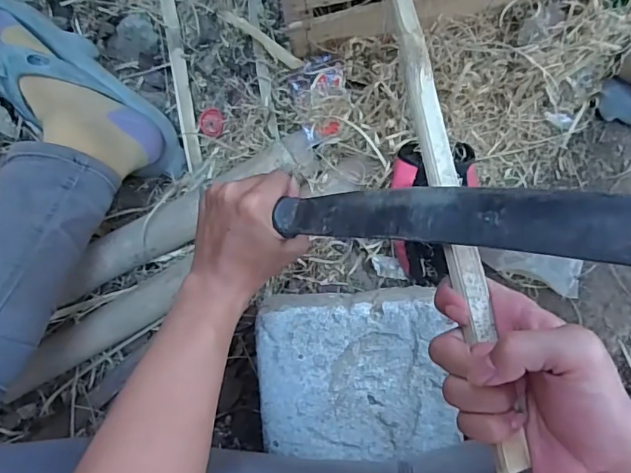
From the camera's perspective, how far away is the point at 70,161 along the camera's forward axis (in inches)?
19.06

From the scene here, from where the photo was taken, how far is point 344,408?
0.48 metres

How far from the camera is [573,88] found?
1.829 ft

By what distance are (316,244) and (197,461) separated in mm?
304

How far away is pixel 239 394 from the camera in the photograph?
58.4cm

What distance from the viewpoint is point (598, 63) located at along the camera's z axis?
1.808ft

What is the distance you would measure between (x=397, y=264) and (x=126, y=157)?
33.3cm

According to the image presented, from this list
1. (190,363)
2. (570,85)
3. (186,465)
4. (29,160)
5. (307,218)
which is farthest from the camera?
(570,85)

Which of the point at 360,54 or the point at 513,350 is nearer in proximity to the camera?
the point at 513,350

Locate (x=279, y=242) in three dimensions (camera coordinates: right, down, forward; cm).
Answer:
(-3.0, 0.5, 39.5)

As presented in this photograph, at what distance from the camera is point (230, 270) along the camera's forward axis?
0.40 meters

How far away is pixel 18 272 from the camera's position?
0.43 metres

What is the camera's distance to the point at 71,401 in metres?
0.58

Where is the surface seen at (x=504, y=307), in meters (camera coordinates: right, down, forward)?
(0.113, 0.042, 0.301)

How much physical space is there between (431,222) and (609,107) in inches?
15.70

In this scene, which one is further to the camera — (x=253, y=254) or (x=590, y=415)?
(x=253, y=254)

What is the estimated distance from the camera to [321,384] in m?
0.48

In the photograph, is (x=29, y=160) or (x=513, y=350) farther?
(x=29, y=160)

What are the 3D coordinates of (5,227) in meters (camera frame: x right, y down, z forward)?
(-0.283, -0.008, 0.438)

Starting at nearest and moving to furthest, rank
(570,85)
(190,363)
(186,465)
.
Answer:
(186,465), (190,363), (570,85)

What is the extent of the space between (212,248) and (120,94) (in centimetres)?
28.1

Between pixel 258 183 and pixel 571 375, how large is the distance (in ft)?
0.82

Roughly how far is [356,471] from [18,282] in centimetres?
33.1
